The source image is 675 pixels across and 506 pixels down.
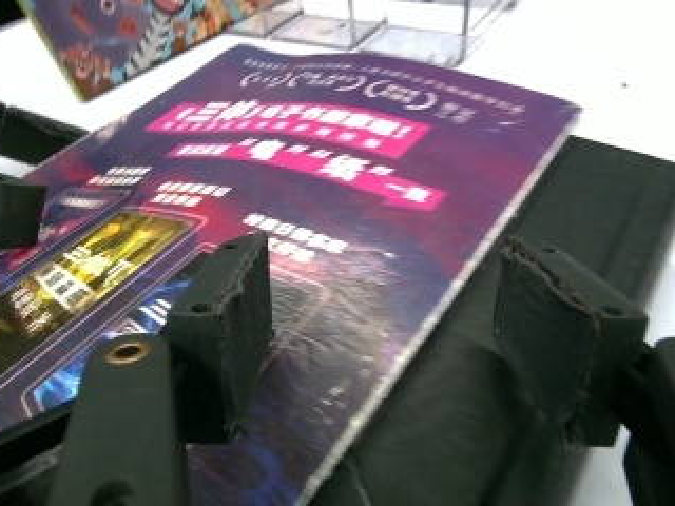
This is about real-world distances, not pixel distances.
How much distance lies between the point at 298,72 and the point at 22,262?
139 mm

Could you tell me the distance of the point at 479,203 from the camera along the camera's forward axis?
0.138 meters

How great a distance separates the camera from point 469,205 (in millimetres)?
138

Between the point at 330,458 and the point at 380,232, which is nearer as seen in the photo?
the point at 330,458

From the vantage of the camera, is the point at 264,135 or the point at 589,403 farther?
the point at 264,135

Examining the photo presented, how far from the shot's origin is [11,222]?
0.482ft

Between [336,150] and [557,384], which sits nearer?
[557,384]

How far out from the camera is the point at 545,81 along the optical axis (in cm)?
26.8

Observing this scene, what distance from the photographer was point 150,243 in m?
0.148

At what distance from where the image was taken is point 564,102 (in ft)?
0.553

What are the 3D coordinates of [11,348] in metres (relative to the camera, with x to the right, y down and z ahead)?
(-0.093, 0.027, 0.131)

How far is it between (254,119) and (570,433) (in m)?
0.162

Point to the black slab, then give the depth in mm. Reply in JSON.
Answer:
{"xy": [598, 199], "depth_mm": 142}

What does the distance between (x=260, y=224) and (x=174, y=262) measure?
27 mm

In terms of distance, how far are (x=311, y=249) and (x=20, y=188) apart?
0.319 feet

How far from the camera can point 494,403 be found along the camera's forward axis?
10.2 centimetres

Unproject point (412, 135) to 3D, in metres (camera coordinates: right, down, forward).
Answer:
(0.027, -0.042, 0.164)

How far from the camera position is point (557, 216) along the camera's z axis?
0.139 m
